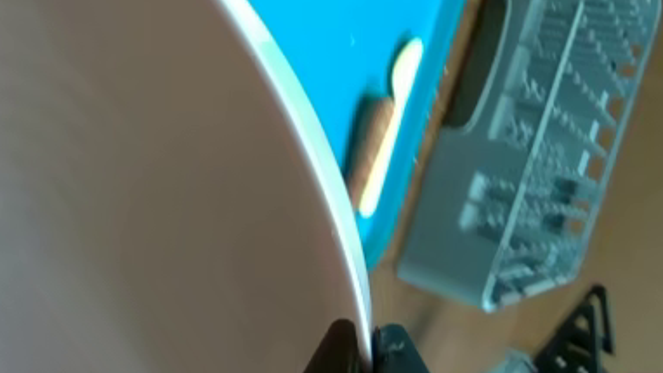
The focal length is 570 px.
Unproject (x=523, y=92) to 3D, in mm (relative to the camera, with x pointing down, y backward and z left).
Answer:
(-94, -552, -194)

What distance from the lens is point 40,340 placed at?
0.482 feet

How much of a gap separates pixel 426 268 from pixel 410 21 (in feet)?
0.855

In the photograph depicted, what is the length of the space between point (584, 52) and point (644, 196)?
45.6cm

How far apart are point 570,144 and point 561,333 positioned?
39.9 cm

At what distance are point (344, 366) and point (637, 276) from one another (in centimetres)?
113.1

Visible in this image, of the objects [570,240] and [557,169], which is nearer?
[557,169]

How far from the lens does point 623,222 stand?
105.8cm

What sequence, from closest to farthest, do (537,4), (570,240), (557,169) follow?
1. (537,4)
2. (557,169)
3. (570,240)

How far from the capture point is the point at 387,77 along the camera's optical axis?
0.474 metres

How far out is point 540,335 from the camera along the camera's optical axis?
3.840 ft

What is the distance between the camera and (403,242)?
1.992 ft

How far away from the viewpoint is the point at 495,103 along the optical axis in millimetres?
565

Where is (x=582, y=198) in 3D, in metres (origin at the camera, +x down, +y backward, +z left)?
(0.021, -0.951, -0.434)

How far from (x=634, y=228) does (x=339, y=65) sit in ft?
2.857

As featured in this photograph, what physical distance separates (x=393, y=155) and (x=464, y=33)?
0.514 feet

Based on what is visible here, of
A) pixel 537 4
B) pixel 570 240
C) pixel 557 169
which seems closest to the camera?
pixel 537 4

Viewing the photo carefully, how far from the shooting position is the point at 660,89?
1.040 meters

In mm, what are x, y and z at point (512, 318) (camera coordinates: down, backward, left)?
(262, -1121, -363)

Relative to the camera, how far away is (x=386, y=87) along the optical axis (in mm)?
478

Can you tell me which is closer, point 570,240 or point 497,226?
point 497,226

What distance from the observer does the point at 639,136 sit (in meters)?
1.054
